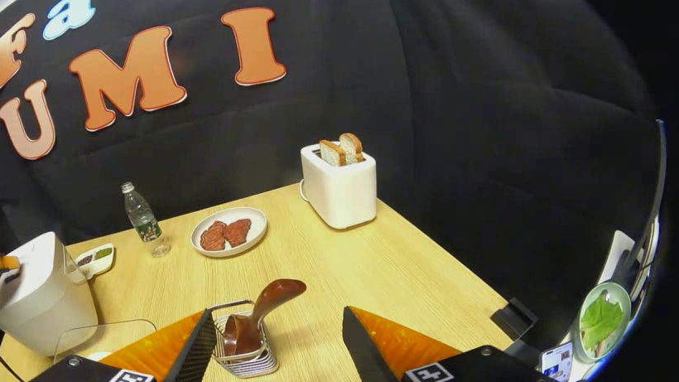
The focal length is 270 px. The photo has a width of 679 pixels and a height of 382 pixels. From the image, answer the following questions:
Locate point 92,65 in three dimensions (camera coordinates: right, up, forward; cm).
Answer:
(-71.2, 46.3, 45.3)

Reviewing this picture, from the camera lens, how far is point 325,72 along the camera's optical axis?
2.602 ft

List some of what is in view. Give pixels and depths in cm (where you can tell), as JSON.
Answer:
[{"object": "wire chopstick holder", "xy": [241, 352]}, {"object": "cooker", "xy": [38, 298]}, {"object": "dark wooden spoon", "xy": [267, 300]}, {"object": "clear container", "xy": [100, 331]}, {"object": "wooden table", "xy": [387, 273], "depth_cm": 45.4}, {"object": "water bottle", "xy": [143, 218]}]

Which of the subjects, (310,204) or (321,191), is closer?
(321,191)

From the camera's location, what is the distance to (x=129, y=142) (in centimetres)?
61.7

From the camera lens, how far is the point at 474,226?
2.840 feet

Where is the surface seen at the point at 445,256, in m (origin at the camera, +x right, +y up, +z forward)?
(0.211, -0.137, 0.471)

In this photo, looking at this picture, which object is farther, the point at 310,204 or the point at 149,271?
the point at 310,204

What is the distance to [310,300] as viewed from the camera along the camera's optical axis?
1.348 feet

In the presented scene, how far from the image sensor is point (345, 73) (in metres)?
0.82

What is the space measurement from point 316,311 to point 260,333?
12.7 centimetres

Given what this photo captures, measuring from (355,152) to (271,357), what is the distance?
1.463 ft

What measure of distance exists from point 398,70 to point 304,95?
1.286 feet

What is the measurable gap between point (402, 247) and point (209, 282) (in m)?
0.40

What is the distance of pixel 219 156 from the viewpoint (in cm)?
76.4

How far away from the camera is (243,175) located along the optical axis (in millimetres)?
821

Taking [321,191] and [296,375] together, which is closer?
[296,375]

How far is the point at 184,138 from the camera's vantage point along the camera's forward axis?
0.69 m
